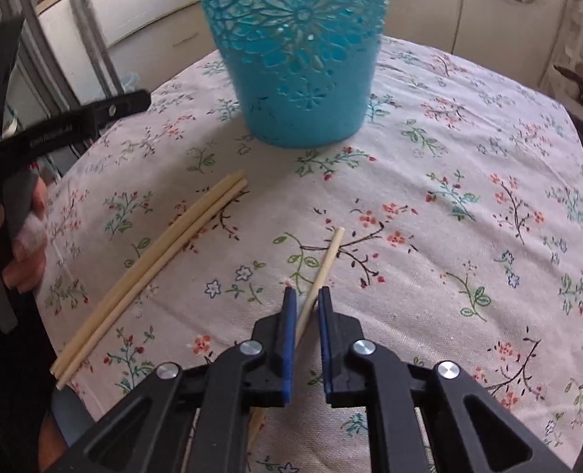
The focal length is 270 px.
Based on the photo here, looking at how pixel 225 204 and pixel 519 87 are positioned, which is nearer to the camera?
pixel 225 204

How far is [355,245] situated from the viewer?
0.14 meters

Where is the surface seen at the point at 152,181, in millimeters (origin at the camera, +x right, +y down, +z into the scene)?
(-109, -42, 188)

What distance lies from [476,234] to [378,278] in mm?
71

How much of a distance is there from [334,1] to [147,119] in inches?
8.99

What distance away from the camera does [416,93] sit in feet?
0.70

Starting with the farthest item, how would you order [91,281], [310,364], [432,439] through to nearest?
[91,281] > [310,364] > [432,439]

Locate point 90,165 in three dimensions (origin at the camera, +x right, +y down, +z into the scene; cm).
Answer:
(-20.8, -7.1, 21.3)

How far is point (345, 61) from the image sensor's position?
0.13 metres

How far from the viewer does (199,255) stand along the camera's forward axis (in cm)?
15.0

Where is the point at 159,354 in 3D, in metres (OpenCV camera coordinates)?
(-0.070, 0.063, 0.121)

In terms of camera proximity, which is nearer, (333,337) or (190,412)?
(190,412)

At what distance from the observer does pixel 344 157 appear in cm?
17.8

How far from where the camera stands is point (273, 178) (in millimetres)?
174

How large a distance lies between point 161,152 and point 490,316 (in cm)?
26.2

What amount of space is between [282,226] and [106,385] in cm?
14.5

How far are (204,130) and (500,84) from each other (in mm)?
347

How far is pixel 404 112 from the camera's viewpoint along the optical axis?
0.20 m

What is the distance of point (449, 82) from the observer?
0.729ft

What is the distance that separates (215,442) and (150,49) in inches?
52.68

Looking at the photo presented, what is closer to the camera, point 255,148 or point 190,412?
point 190,412

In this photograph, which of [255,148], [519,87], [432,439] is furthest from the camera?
[519,87]

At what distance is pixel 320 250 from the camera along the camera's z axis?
0.14 metres
